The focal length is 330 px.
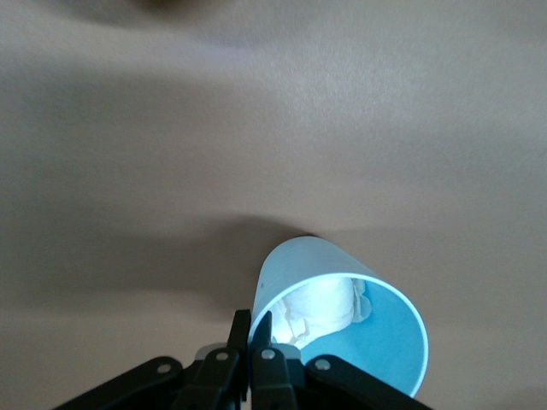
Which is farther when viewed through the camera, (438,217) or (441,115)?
(438,217)

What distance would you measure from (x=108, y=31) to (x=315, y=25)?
0.338 feet

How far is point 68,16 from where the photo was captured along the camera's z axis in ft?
0.51

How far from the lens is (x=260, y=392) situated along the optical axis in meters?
0.09

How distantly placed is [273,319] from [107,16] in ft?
0.60

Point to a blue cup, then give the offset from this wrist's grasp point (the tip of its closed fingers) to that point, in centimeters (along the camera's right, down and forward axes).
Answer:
(367, 348), offset (6.1, 1.8, 1.6)

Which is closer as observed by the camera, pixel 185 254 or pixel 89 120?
pixel 89 120

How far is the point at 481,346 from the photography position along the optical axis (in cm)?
26.3

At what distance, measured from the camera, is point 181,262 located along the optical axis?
8.09 inches

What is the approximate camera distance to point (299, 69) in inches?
6.97

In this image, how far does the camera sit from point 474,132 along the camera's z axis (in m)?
0.20

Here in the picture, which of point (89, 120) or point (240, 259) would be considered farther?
point (240, 259)

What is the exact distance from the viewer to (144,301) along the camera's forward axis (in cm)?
21.1

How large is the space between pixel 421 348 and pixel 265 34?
169 mm

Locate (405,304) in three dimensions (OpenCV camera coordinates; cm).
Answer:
(5.9, 4.5, 14.9)

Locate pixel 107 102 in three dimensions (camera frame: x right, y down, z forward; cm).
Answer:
(-8.7, -5.4, 17.0)

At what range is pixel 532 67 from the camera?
0.19 meters

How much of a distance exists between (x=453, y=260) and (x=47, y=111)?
0.27m
